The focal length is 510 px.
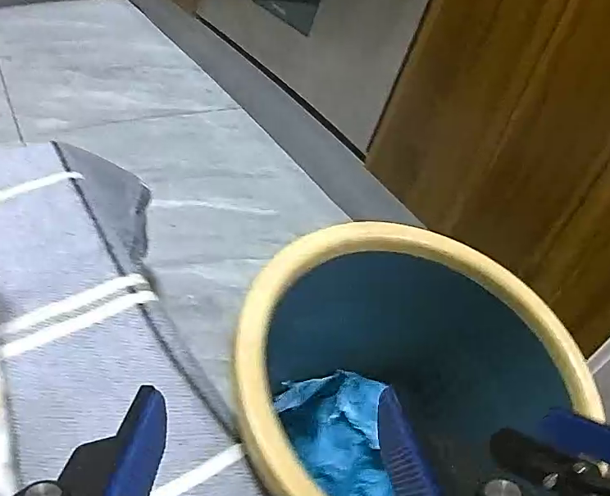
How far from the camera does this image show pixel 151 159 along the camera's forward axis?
2.595ft

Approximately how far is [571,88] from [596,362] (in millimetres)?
287

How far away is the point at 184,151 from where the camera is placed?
83.1 cm

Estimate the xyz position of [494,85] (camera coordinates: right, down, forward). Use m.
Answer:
(0.229, -0.195, 0.555)

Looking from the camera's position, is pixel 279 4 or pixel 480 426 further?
pixel 279 4

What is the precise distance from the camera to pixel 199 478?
225mm

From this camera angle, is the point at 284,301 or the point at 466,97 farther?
the point at 466,97

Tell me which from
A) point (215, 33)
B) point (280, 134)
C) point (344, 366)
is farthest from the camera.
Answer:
point (215, 33)

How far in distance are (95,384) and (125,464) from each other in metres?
0.18

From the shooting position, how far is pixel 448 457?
0.09 m

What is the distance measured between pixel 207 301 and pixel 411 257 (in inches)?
12.45

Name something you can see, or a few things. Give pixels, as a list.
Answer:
- crumpled blue paper [340,443]

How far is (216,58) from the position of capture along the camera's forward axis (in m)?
1.03

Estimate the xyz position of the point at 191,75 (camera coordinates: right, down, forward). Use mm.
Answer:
(-246, -386, 1056)

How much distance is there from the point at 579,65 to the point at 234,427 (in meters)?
0.49

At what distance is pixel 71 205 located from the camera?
0.33 m

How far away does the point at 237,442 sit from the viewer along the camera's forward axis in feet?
0.81

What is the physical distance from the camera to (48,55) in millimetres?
973
